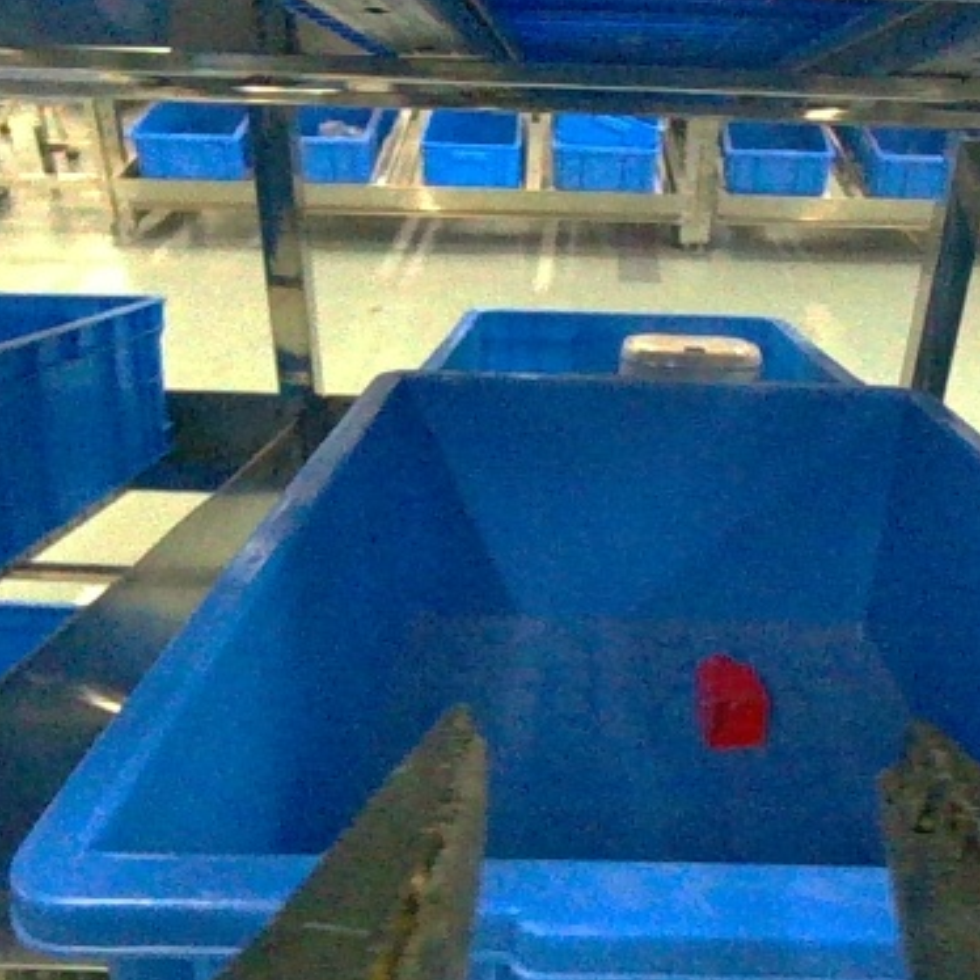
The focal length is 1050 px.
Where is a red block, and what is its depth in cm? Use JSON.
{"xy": [727, 700], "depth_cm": 58.3}
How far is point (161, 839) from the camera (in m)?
0.286
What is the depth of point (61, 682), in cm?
59.6
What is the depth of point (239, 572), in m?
0.385
